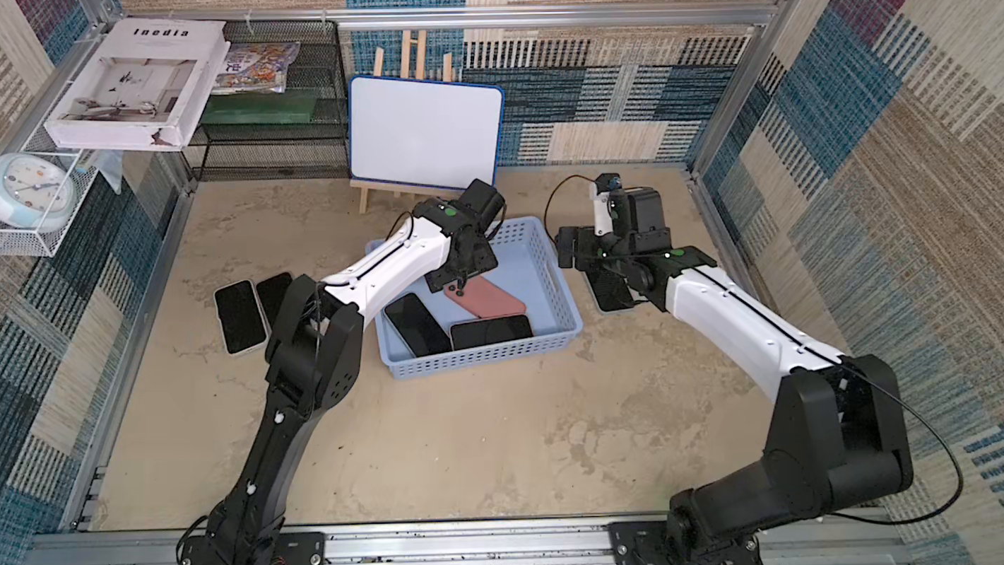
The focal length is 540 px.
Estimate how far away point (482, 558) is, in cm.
76.2
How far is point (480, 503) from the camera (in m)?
0.799
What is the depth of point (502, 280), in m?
1.039
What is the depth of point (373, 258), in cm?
63.0
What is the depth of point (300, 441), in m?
0.621
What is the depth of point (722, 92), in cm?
111.9
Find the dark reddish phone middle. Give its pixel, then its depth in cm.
(607, 299), 101.2 cm
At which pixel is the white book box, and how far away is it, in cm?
(148, 82), 76.7 cm
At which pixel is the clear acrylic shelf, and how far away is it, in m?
(24, 242), 0.673 m
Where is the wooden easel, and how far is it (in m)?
(419, 42), 0.987 m
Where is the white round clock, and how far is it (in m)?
(34, 194), 0.677 m
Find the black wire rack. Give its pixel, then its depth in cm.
(297, 131), 117.1 cm
